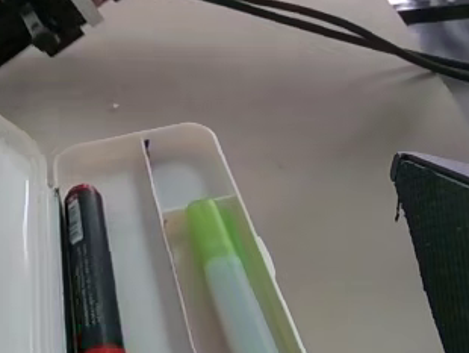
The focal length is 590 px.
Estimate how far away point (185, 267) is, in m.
0.267
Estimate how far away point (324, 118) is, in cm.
33.5
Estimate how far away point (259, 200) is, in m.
0.292
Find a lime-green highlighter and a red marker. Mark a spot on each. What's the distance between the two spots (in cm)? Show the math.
Lime-green highlighter: pixel (244, 337), depth: about 23.4 cm
Red marker: pixel (99, 337), depth: about 22.9 cm
Offset across the image: about 5.7 cm
Depth offset = 23.4 - 22.9 = 0.5 cm
Total distance = sqrt(offset across the image^2 + depth offset^2) = sqrt(5.7^2 + 0.5^2) = 5.7 cm
